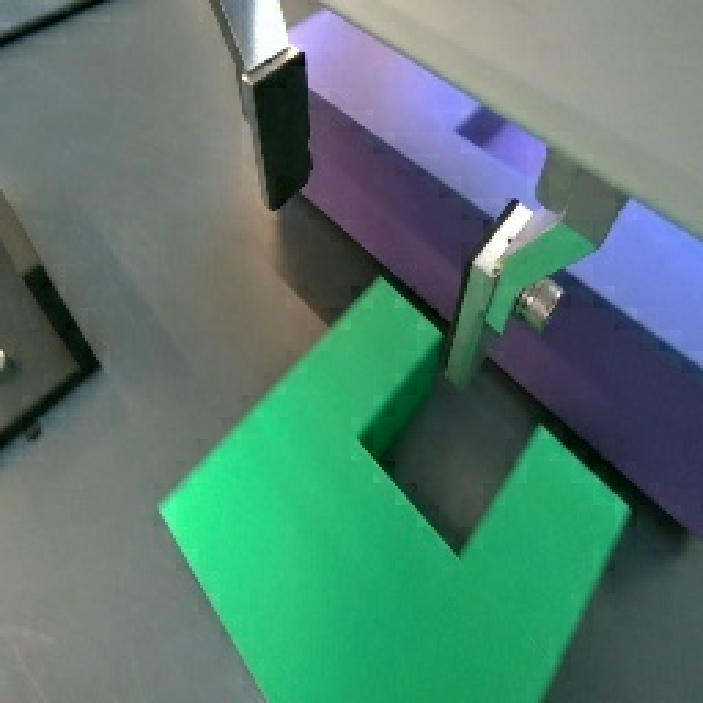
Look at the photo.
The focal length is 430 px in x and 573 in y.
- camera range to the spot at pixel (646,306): 0.129m
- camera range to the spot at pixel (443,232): 0.167m
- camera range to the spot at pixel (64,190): 0.243m
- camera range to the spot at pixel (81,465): 0.166m
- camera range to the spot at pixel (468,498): 0.159m
